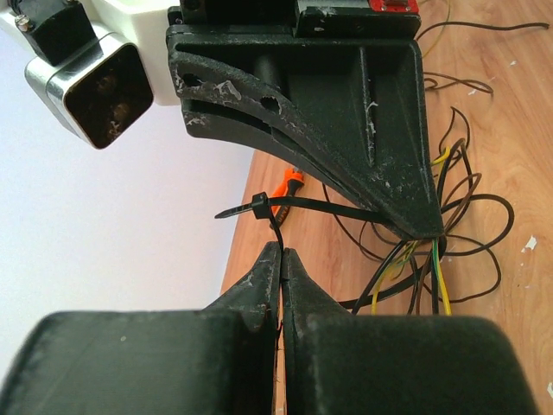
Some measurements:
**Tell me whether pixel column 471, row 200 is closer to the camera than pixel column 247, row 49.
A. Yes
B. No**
B

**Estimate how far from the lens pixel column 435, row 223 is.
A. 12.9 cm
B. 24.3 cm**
A

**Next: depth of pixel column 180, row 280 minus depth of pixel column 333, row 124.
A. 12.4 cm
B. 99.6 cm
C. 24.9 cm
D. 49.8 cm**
D

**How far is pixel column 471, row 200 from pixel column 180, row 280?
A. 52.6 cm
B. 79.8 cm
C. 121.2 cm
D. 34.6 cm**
A

